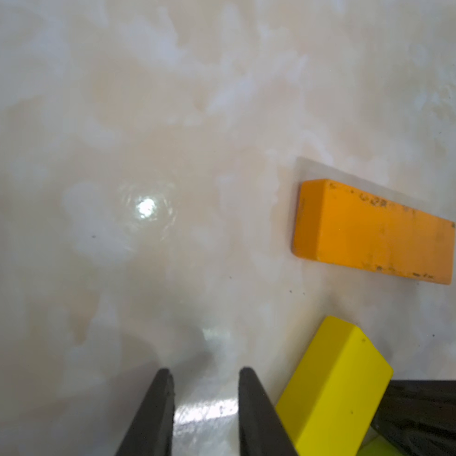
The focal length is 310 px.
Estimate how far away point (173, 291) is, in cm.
10.0
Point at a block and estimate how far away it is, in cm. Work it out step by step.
Location: (358, 230)
Edge pixels: (369, 270), (382, 198)
Apparent size = sqrt((382 - 369)^2 + (270 - 198)^2) = 73 px
Physical size ≈ 2.7 cm
Distance = focal length * physical size / apparent size = 310 * 2.7 / 73 = 11.5 cm
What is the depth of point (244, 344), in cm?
11.0
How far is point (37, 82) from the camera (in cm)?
8.4
